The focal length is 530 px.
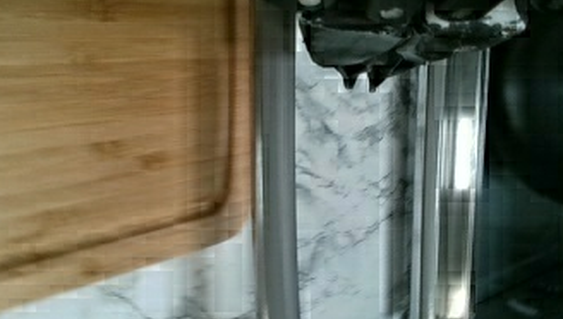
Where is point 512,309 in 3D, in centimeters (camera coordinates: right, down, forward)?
(15.8, 10.3, 36.6)

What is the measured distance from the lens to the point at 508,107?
323 mm

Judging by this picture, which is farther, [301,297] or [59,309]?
[301,297]

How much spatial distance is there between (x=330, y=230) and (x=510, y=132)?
126mm

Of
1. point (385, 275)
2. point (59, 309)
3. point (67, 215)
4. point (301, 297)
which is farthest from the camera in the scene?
point (385, 275)

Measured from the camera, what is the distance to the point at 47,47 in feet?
0.602

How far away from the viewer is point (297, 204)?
29.9 cm

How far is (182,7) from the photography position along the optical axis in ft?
0.716

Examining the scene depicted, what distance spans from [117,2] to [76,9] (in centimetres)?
1.6

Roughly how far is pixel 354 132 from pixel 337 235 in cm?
6.4

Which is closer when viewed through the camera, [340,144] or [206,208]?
[206,208]

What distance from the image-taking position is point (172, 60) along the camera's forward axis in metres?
0.218

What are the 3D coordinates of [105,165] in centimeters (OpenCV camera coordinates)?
(-6.8, 0.2, 20.2)

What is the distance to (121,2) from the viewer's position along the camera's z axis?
0.200 meters

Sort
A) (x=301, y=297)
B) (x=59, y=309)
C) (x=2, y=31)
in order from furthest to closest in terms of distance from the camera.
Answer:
(x=301, y=297), (x=59, y=309), (x=2, y=31)

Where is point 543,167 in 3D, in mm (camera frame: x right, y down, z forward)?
(158, 5, 325)

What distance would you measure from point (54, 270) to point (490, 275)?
0.307 meters

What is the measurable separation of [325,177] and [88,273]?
153mm

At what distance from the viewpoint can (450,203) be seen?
1.110ft

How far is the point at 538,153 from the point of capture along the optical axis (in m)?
0.320

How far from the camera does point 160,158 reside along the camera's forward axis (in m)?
0.218

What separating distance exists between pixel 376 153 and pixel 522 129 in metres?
0.087

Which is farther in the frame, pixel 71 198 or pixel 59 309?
pixel 59 309
